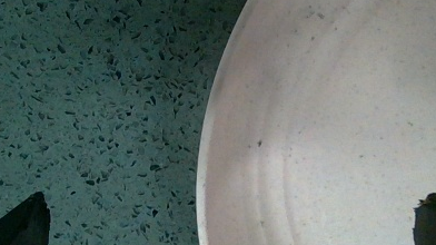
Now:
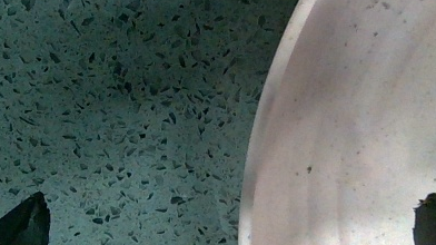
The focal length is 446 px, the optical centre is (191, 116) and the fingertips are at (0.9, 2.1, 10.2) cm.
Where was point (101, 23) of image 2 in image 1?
[99, 23]
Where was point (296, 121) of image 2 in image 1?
[248, 103]
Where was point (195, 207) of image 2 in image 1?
[169, 174]
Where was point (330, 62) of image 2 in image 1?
[276, 59]
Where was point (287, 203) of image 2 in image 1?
[241, 169]
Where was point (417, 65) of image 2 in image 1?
[346, 63]
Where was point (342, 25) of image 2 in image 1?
[284, 30]
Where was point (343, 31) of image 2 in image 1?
[285, 35]
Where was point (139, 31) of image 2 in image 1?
[128, 30]
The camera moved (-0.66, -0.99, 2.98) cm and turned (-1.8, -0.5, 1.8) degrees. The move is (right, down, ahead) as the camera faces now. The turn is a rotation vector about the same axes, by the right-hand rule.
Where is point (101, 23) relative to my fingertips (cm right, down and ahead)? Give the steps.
Match in image 1: (99, 23)
Lens distortion: small
Without the rotation = (99, 23) rotated by (1.8, 0.5, -1.8) degrees = (99, 11)
Parallax in y = 11 - 23 = -12 px
Pixels from centre = 11 - 116 = -105 px
Depth = (focal length × move down - pixels from centre × move ahead) / parallax = (446 × (-0.99) - (-105) × 2.98) / (-12) = (-441.54 - (-312.9)) / (-12) = -128.64 / (-12) = 10.7 cm
Right of the camera = (x - centre x) × depth / focal length = (101 - 191) × 10.7 / 446 = -2.2 cm
Down from the camera = (y - centre y) × depth / focal length = (23 - 116) × 10.7 / 446 = -2.2 cm
From the fingertips = (right, down, depth) - fingertips = (-2.2, -2.2, 10.7) - (0.9, 2.1, 10.2) = (-3.1, -4.3, 0.5) cm
Between the fingers? no
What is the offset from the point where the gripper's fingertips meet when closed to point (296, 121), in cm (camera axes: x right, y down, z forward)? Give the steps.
Match in image 1: (248, 103)
Lens distortion: small
Without the rotation = (248, 103) rotated by (1.8, 0.5, -1.8) degrees = (251, 87)
Parallax in x = 251 - 296 = -45 px
Pixels from centre = 251 - 191 = 60 px
Depth = (focal length × move right - pixels from centre × move ahead) / parallax = (446 × (-0.66) - 60 × 2.98) / (-45) = (-294.36 - 178.8) / (-45) = -473.16 / (-45) = 10.5 cm
Right of the camera = (x - centre x) × depth / focal length = (296 - 191) × 10.5 / 446 = 2.5 cm
Down from the camera = (y - centre y) × depth / focal length = (121 - 116) × 10.5 / 446 = 0.1 cm
From the fingertips = (right, down, depth) - fingertips = (2.5, 0.1, 10.5) - (0.9, 2.1, 10.2) = (1.6, -2.0, 0.3) cm
Between the fingers? maybe
